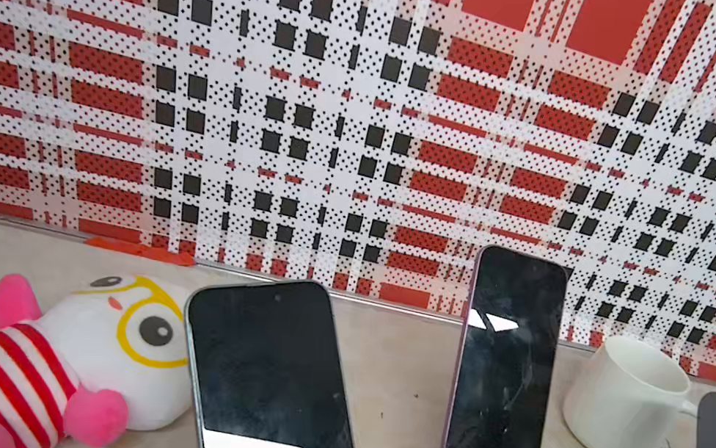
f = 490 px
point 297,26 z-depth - 52.8 cm
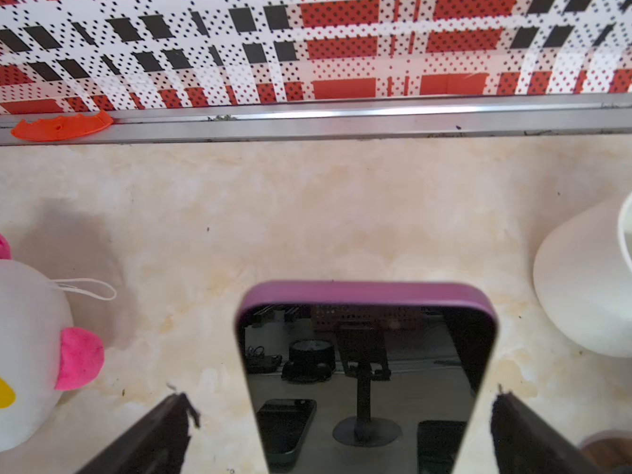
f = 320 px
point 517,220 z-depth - 25.4 cm
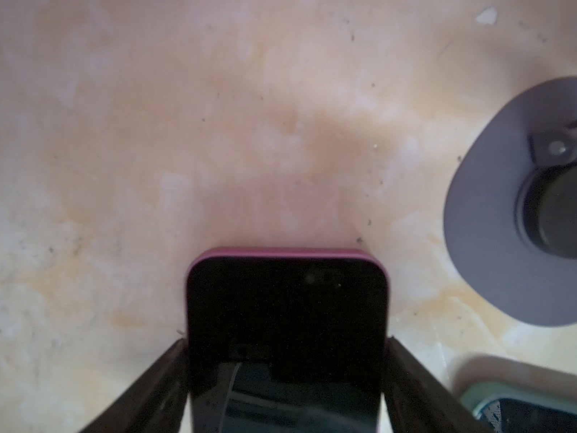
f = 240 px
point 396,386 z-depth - 8.2 cm
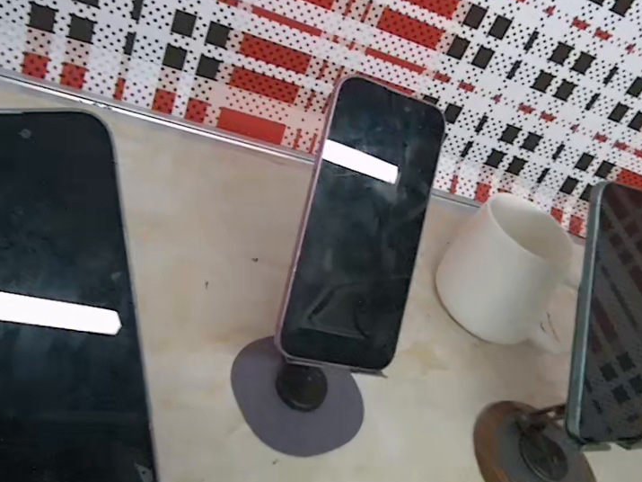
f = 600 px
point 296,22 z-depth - 56.1 cm
